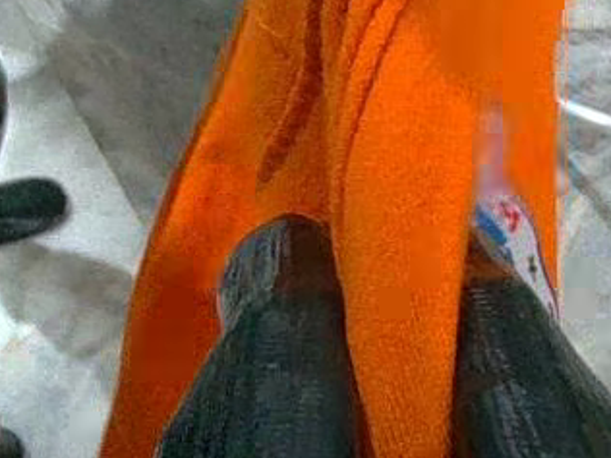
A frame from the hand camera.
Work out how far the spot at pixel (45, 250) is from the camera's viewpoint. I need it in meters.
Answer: From where the picture was taken, the spot at pixel (45, 250) is about 0.895 meters away.
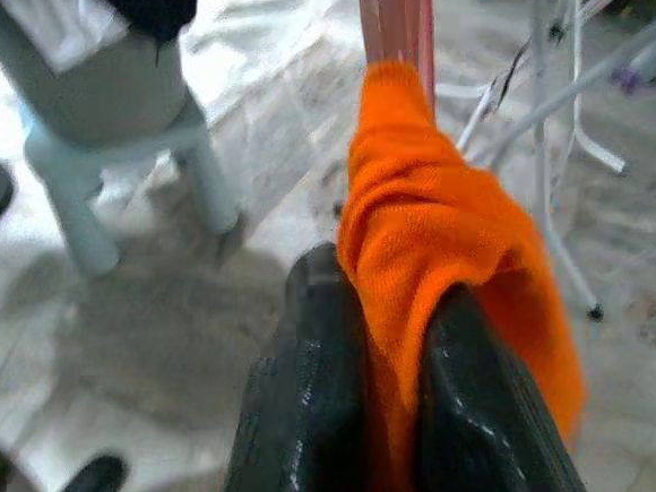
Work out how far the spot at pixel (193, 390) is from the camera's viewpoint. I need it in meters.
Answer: From where the picture was taken, the spot at pixel (193, 390) is about 0.819 meters away.
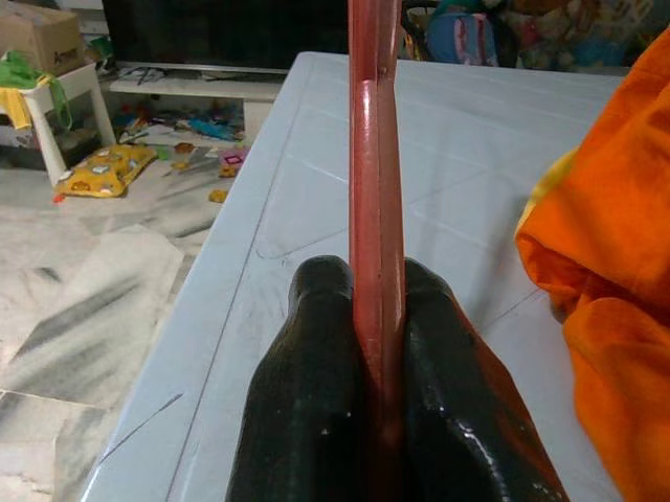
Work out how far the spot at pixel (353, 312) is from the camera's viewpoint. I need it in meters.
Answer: From where the picture was taken, the spot at pixel (353, 312) is about 0.070 meters away.
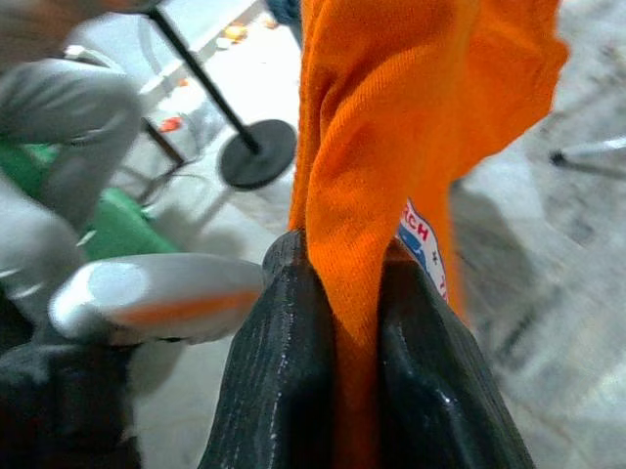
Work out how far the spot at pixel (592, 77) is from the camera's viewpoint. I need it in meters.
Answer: From where the picture was taken, the spot at pixel (592, 77) is about 1.053 meters away.
